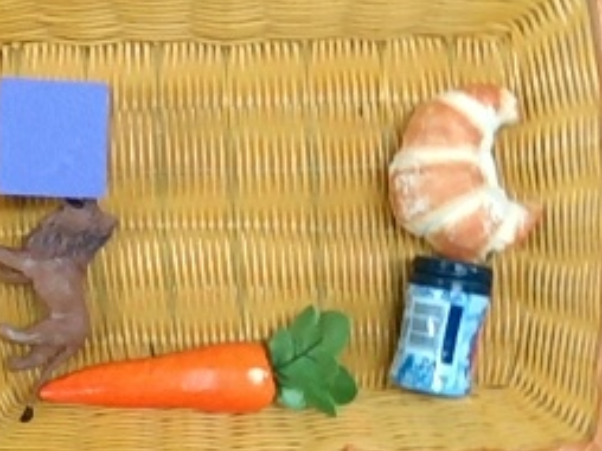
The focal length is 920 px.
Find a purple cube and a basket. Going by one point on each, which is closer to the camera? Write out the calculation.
Purple cube: at (48, 119), depth ≈ 48.5 cm
Basket: at (264, 72), depth ≈ 54.5 cm
Comparison: 48.5 < 54.5
Closer to the camera: purple cube
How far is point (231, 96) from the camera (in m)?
0.547
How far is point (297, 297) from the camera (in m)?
0.566
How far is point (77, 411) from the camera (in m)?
0.568
